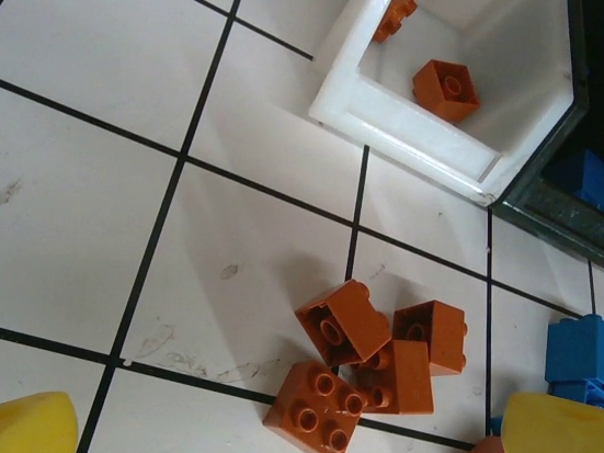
Q1. Which side of the blue brick @ (589, 177) do I nudge, right or left, so it ends up closer to the middle of the image?
A1. Right.

Q2. Which side edge, right or left, could the blue brick @ (589, 177) reach with the shorter sideways trip?
A2. Right.

Q3. Splitting the photo down the middle, which half would be safe to throw away if the part of the black container @ (580, 221) is needed, left or right?
A3. Left.

